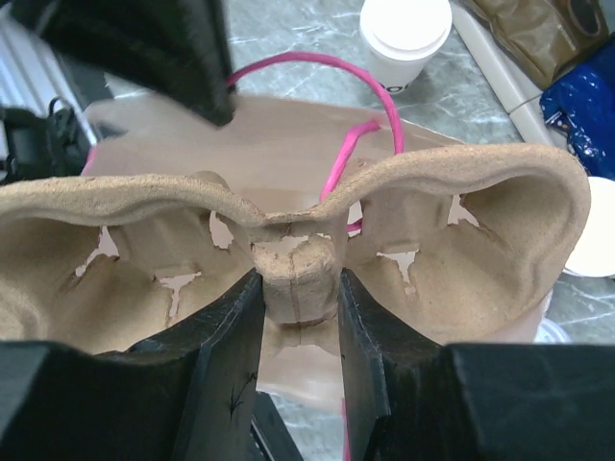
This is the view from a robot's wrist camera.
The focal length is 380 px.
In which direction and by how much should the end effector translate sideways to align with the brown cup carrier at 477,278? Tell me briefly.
71 mm to the right to line up with the brown cup carrier at 477,278.
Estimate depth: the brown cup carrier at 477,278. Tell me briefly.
Somewhere near 152 mm.
